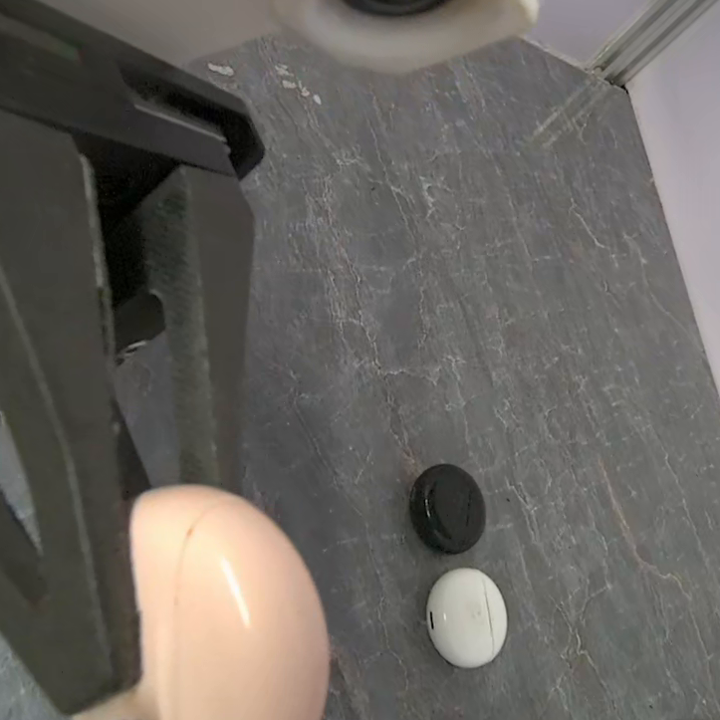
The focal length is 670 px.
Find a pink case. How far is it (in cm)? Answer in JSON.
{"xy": [234, 652], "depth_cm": 9.4}
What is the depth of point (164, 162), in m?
0.12
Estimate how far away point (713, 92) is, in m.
0.70
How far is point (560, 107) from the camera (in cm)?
66.6
